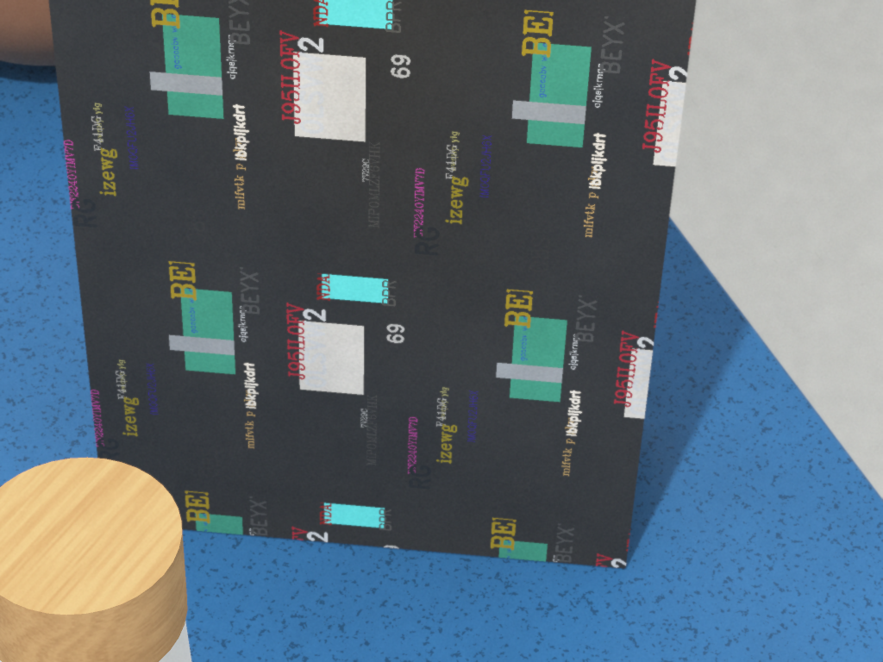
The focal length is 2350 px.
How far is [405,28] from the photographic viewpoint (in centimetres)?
52.1

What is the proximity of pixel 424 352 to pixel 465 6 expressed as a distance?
10.7 cm

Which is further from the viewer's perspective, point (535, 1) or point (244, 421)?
point (244, 421)

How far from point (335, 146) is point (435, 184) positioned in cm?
2.5

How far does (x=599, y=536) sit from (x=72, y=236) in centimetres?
20.5

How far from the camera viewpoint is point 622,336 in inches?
22.81

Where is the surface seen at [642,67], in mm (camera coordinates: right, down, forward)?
(45, -58, 522)

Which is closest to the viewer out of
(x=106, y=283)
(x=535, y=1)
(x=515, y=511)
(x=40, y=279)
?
(x=535, y=1)

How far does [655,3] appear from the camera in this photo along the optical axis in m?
0.510

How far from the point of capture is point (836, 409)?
1.895 m

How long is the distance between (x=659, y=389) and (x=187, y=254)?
17.5 centimetres

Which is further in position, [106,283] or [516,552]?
[516,552]

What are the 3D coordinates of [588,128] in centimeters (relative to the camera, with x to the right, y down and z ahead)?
(3.3, -4.6, 53.6)

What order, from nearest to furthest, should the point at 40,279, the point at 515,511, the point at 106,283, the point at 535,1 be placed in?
the point at 535,1
the point at 106,283
the point at 515,511
the point at 40,279

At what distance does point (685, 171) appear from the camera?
82.99 inches

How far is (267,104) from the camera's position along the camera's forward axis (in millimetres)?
540

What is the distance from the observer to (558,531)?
631 mm

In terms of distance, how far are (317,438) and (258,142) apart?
0.099 m

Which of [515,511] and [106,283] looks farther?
[515,511]

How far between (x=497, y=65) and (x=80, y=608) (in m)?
0.230

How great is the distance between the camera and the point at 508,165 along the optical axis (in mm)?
545

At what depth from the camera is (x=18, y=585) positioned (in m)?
0.330

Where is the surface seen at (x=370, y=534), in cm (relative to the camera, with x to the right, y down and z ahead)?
(-1.9, 5.5, 63.9)
